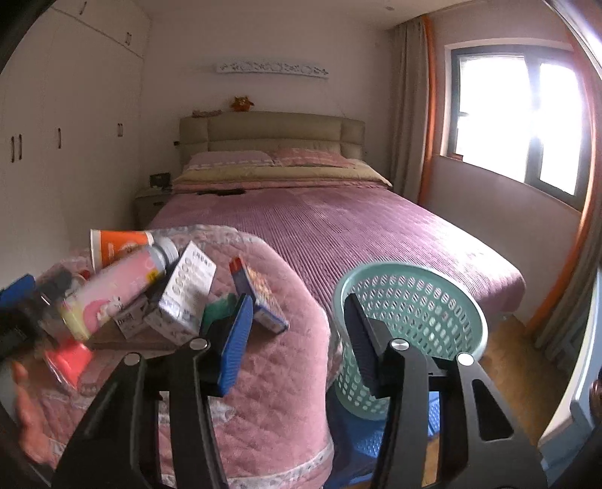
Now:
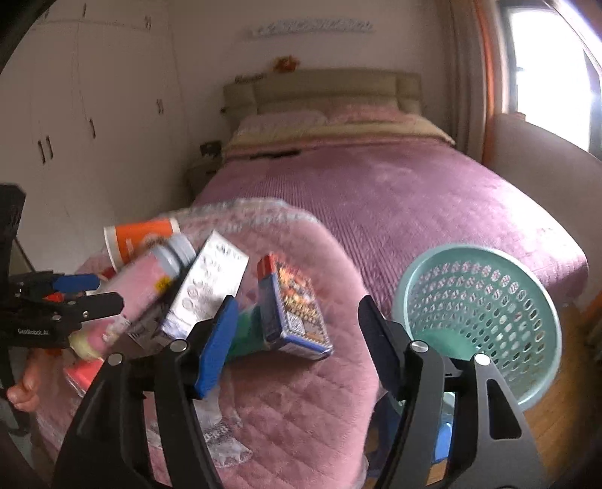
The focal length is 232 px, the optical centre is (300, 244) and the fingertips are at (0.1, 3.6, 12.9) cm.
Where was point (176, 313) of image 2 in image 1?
[169, 296]
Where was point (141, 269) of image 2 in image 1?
[130, 264]
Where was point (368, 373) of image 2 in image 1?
[318, 342]
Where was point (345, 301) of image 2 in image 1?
[294, 295]
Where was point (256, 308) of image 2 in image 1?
[231, 295]
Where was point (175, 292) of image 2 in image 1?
[165, 282]
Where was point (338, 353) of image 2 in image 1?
[293, 329]
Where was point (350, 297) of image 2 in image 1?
[298, 293]
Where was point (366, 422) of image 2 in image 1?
[323, 377]
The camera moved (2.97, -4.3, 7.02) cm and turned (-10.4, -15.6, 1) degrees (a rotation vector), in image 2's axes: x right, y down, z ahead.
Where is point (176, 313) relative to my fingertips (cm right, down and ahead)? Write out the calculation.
In image 1: (169, 296)
Lens distortion: noticeable, but triangulation still works here
With the camera's turn undone = (169, 296) rotated by (10.4, 15.6, -1) degrees = (245, 251)
Shift in x = 245 − 176 = 69 px
Pixels from centre = 245 − 300 = -55 px
Depth = (focal length × move right − pixels from centre × move ahead) ÷ shift = (232 × 2.97 − (-55) × 7.02) ÷ 69 = (689.04 − (-386.1)) ÷ 69 = 1075.14 ÷ 69 = 15.6 cm
Right of the camera ≈ -9.6 cm
Down from the camera ≈ 5.4 cm
Offset = (right, down, depth) − fingertips = (-9.6, 5.4, 15.6) − (0.1, 3.6, 12.9) = (-9.7, 1.8, 2.7) cm
Between the fingers? no
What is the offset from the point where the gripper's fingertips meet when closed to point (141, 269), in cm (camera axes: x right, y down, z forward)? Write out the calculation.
In image 1: (130, 264)
Lens distortion: noticeable, but triangulation still works here
With the camera's turn undone = (130, 264) rotated by (10.4, 15.6, -1) degrees = (213, 224)
Shift in x = 213 − 141 = 72 px
Pixels from centre = 213 − 300 = -87 px
Depth = (focal length × move right − pixels from centre × move ahead) ÷ shift = (232 × 2.97 − (-87) × 7.02) ÷ 72 = (689.04 − (-610.74)) ÷ 72 = 1299.78 ÷ 72 = 18.1 cm
Right of the camera ≈ -15.0 cm
Down from the camera ≈ 2.3 cm
Offset = (right, down, depth) − fingertips = (-15.0, 2.3, 18.1) − (0.1, 3.6, 12.9) = (-15.1, -1.3, 5.2) cm
Between the fingers? no
